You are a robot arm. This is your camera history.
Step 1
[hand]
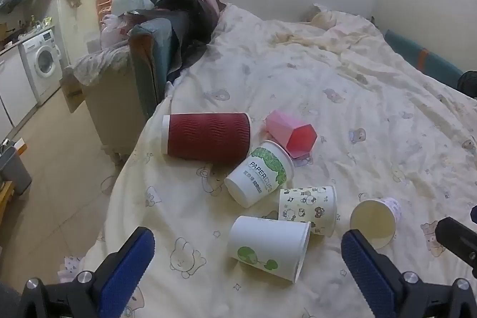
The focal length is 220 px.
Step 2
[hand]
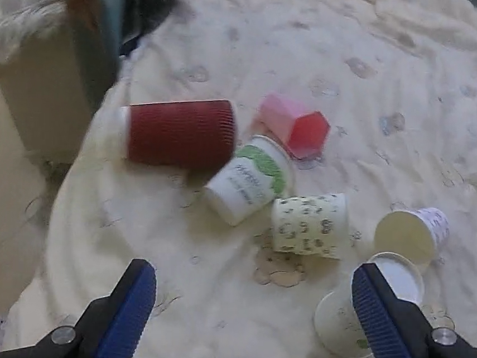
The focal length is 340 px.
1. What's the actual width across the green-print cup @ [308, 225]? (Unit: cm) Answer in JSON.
{"estimate_cm": 7.2}
